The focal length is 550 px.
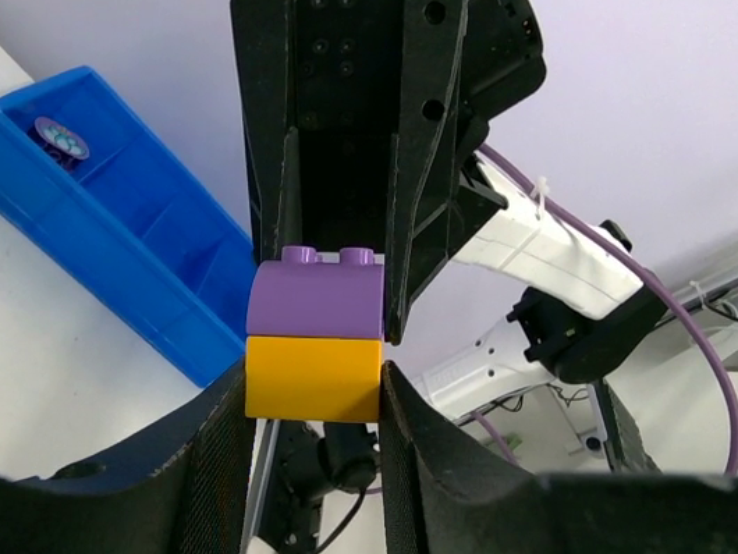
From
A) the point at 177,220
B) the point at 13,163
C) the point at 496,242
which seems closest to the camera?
the point at 496,242

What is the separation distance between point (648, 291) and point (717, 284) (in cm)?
46.4

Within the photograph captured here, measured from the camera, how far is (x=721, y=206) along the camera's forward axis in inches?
31.59

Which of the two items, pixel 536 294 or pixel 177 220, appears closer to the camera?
pixel 536 294

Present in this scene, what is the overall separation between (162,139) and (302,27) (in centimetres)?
60.0

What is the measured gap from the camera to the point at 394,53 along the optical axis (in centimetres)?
20.1

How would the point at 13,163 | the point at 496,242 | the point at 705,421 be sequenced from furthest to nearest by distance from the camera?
the point at 705,421 → the point at 13,163 → the point at 496,242

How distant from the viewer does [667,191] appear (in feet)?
2.59

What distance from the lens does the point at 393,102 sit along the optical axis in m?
0.21

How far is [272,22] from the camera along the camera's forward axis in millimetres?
189

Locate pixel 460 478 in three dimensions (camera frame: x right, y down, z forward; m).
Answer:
(0.012, 0.027, 0.072)

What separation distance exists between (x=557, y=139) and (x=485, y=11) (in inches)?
20.62

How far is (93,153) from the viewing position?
65.6cm

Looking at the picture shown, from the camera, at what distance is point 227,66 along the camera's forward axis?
688 mm

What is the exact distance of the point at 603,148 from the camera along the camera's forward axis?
75.7 cm

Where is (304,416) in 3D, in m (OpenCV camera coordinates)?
(-0.015, 0.032, 0.124)

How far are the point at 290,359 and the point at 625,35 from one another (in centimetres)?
72.5

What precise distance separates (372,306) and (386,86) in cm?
11.0

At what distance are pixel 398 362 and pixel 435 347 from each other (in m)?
0.07

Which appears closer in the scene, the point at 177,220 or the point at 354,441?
the point at 354,441

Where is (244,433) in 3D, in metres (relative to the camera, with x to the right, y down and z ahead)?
(-0.028, 0.035, 0.119)

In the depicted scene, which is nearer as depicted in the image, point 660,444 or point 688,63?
point 688,63

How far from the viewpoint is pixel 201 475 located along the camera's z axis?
3.25 inches
